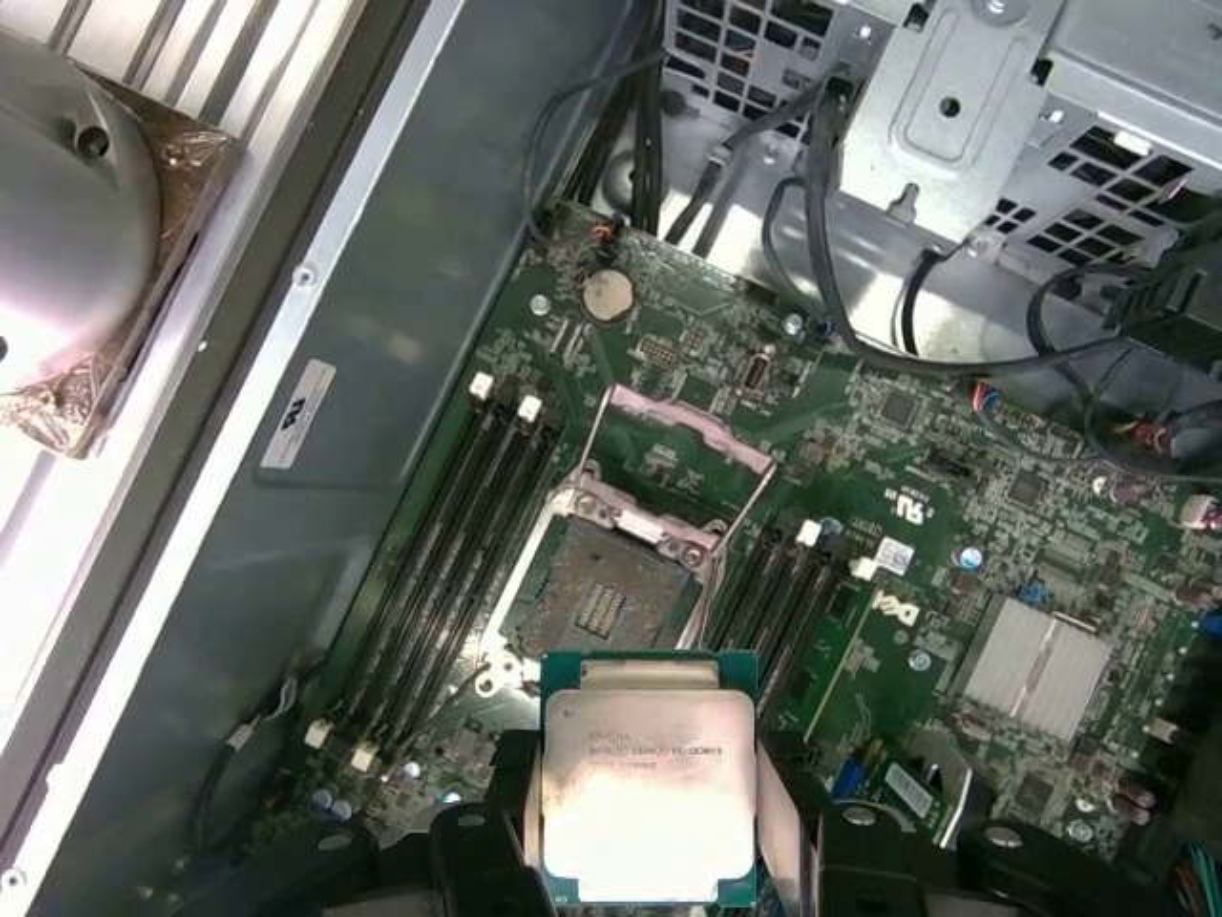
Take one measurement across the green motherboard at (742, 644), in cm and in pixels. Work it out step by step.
Physical size: about 30.7 cm
Endpoints: (410, 491), (1130, 822)
Size in the image = sqrt((1130 - 410)^2 + (822 - 491)^2) = 792 px
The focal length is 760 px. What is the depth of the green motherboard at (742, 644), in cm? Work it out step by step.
Depth = focal length * physical size / size in the image = 760 * 30.7 / 792 = 29.5 cm
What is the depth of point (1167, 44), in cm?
21.7
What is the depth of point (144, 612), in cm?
15.5
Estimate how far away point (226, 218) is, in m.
0.335
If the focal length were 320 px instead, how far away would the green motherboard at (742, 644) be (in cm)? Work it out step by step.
Depth = focal length * physical size / size in the image = 320 * 30.7 / 792 = 12.4 cm
